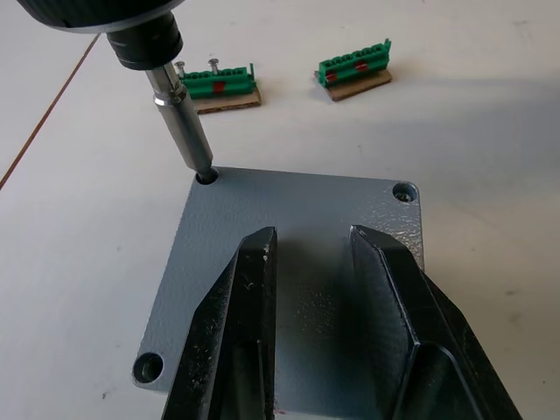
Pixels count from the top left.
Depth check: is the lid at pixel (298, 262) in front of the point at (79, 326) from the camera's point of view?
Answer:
Yes.
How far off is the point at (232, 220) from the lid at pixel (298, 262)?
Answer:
Approx. 0.025 metres.
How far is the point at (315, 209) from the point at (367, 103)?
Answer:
Approx. 0.130 metres.
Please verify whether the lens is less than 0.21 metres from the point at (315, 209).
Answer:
Yes.
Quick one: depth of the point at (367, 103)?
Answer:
Approx. 0.213 metres.
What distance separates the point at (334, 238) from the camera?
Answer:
Approx. 0.105 metres.
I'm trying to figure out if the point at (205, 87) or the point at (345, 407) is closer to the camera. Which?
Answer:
The point at (345, 407).
